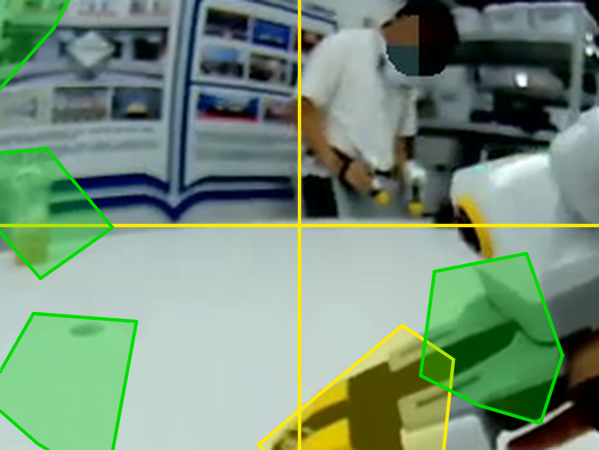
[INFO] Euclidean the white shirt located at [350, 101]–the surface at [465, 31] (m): 1.43
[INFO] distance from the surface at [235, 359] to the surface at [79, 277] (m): 0.39
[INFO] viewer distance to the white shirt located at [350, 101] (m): 1.55
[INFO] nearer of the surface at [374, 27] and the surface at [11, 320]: surface at [11, 320]
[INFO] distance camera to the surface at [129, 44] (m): 2.03
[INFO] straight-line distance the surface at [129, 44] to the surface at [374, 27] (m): 1.68
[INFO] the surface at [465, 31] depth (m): 2.48
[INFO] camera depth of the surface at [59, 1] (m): 1.76
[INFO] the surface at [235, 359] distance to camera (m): 0.40
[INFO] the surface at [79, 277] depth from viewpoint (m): 0.66
